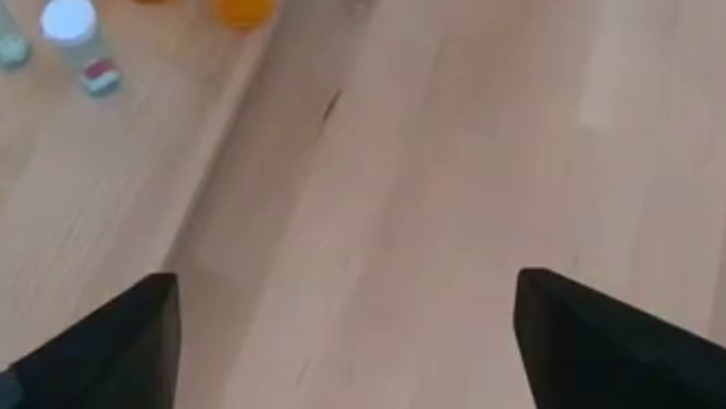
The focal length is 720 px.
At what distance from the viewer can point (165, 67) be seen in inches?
15.90

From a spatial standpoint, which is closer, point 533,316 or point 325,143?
point 533,316

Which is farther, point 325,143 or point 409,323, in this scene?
point 325,143

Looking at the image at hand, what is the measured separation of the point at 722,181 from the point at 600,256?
0.299 ft

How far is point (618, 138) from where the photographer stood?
451mm

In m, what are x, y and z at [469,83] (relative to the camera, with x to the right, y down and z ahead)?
(0.066, -0.077, 0.461)

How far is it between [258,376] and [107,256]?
103 mm

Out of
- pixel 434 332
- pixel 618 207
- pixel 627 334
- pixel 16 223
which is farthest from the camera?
pixel 618 207

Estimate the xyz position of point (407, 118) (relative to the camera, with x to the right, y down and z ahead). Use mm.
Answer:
(26, -53, 450)

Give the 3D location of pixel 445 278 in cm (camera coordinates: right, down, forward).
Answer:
(4.5, 4.1, 41.2)

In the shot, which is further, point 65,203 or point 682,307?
point 682,307

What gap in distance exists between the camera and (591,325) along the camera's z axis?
0.294ft

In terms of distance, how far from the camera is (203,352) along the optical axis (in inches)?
15.34

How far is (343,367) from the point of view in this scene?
15.40 inches

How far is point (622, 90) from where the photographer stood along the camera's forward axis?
46.4cm

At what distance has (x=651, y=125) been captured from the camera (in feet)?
1.494

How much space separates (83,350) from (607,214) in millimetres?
395

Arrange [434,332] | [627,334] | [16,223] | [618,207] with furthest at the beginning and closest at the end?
[618,207]
[434,332]
[16,223]
[627,334]

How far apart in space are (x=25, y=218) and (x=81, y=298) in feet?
0.184

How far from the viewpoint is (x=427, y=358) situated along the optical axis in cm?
39.5

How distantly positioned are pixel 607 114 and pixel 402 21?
14.2 cm

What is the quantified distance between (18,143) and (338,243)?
7.40 inches

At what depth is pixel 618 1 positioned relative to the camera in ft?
1.608
